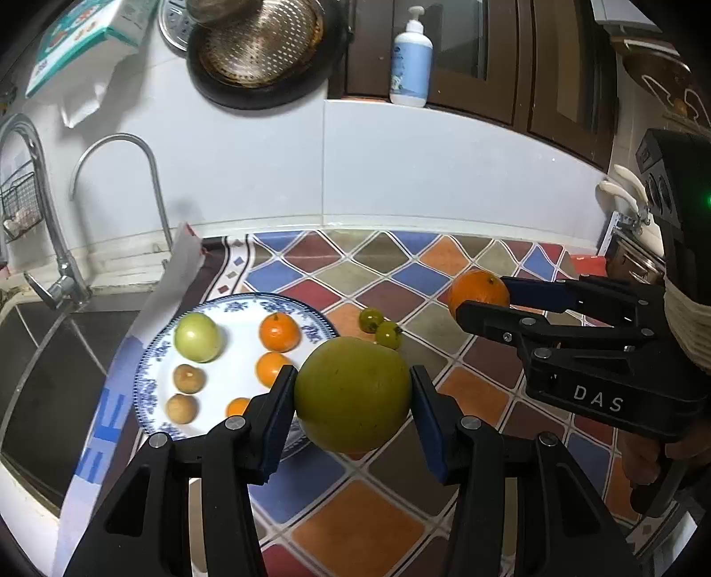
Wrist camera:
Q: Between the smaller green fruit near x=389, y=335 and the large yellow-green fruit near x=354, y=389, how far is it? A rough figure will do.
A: 179 millimetres
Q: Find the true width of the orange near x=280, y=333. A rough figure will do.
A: 39 millimetres
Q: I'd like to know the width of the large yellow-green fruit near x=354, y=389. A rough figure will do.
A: 45 millimetres
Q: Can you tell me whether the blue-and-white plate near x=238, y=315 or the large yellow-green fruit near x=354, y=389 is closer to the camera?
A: the large yellow-green fruit
